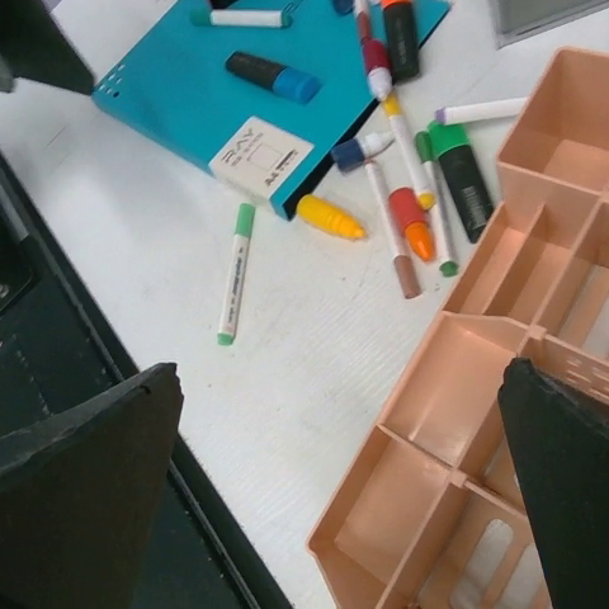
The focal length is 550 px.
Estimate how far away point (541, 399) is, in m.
0.120
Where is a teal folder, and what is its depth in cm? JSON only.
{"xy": [170, 91], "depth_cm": 53.6}
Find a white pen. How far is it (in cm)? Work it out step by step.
Position in the image: (244, 221)
Opposite edges: (224, 345), (248, 204)
Size in the image = √((248 − 224)² + (345 − 204)²) = 143 px
Physical size ≈ 12.3 cm
Distance = focal length × physical size ÷ size in the image = 550 × 12.3 ÷ 143 = 47.3 cm
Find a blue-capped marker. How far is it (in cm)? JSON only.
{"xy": [259, 70], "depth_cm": 48.6}
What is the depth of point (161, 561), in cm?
39.0
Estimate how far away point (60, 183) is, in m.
0.574
